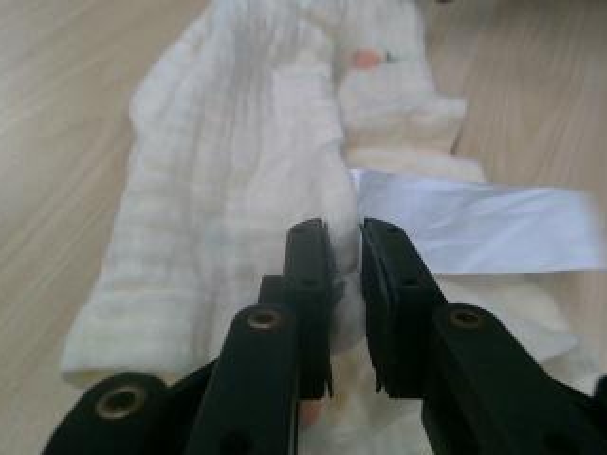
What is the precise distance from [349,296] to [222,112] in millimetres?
98

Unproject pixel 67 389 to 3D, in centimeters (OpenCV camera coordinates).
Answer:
(-6.5, 4.5, 11.3)

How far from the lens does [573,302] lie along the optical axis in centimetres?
14.9

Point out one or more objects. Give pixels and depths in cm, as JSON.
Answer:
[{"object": "cloth", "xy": [224, 171], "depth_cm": 15.2}, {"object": "label", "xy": [488, 232], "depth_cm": 15.4}]

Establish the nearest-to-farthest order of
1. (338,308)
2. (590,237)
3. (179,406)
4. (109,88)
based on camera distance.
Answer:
(179,406) → (338,308) → (590,237) → (109,88)

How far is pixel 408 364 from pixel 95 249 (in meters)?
0.113

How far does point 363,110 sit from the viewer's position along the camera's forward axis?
0.181 metres

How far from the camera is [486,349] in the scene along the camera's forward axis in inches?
2.46

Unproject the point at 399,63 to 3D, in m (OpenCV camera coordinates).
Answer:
(0.047, -0.080, 0.200)

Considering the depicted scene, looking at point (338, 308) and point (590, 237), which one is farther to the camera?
point (590, 237)

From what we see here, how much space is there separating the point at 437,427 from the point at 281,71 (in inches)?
6.21

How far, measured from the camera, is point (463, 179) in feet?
0.552

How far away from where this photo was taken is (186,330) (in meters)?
0.103

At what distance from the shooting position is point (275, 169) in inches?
6.16

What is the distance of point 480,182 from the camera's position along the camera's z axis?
167 mm

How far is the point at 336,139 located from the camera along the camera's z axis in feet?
0.506

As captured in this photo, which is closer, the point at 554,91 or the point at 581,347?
the point at 581,347

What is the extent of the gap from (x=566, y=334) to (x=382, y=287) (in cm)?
8.3
